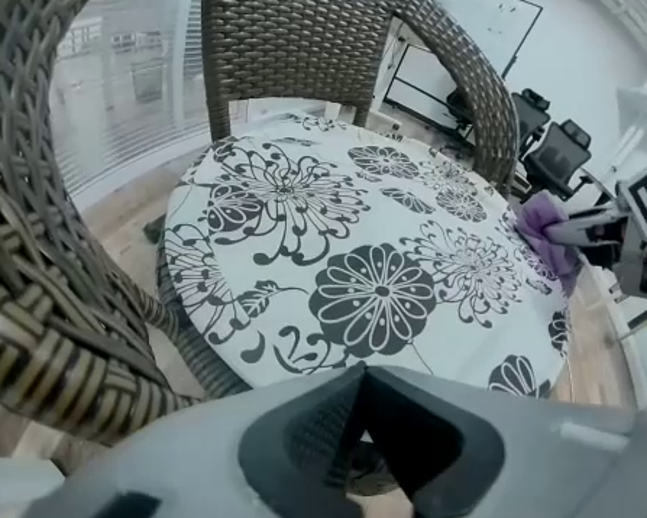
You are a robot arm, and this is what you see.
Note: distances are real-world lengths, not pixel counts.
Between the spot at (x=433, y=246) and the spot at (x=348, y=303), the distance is 10.6 cm.
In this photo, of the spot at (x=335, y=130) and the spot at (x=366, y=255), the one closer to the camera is the spot at (x=366, y=255).
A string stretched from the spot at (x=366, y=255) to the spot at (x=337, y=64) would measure 29.4 cm.
